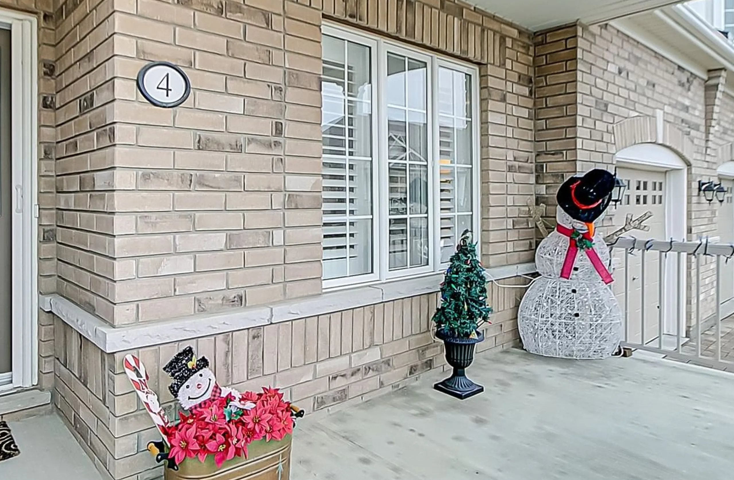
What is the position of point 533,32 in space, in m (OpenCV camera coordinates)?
(1.33, -1.70, 4.58)

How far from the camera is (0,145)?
8.66ft

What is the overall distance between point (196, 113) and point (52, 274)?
1.28 metres

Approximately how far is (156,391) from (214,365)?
0.92 feet

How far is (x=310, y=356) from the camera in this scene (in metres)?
2.86

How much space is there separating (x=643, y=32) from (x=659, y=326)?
106 inches

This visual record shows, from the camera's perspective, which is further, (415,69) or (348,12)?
(415,69)

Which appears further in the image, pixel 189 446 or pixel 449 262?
pixel 449 262

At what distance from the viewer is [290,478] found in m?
2.25

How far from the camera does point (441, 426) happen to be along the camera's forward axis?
287 centimetres

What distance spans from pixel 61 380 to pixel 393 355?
1.89 m

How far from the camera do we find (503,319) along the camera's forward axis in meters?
4.33

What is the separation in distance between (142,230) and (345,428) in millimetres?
1447

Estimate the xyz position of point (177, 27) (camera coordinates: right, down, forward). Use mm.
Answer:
(-826, -927, 2247)

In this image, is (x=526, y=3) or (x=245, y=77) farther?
(x=526, y=3)

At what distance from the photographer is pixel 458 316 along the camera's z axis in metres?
3.28

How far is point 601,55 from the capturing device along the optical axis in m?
4.74

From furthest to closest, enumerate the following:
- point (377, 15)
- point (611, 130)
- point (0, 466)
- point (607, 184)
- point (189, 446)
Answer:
point (611, 130)
point (607, 184)
point (377, 15)
point (0, 466)
point (189, 446)

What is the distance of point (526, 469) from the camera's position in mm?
2467

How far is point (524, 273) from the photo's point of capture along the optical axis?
4.45 meters

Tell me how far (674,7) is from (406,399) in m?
4.08

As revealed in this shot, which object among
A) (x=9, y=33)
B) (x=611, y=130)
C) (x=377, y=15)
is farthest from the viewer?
(x=611, y=130)

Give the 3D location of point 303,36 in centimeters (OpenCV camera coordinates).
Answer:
(-34, -107, 279)
